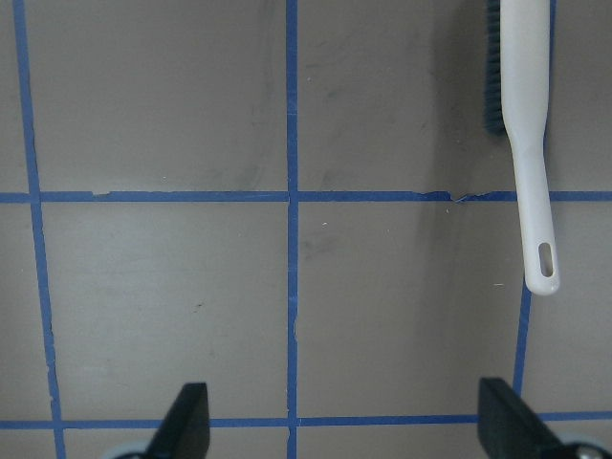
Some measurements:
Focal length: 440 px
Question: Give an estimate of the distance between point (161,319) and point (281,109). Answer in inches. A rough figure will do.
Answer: ~9 in

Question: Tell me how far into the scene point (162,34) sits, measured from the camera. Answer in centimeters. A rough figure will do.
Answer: The depth is 40 cm.

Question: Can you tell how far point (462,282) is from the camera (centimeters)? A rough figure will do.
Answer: Somewhere near 45 cm.

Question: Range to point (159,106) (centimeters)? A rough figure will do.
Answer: It's roughly 41 cm from the lens.

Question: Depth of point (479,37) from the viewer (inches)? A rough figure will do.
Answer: About 16 in.

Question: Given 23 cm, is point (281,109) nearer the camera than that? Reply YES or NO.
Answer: NO

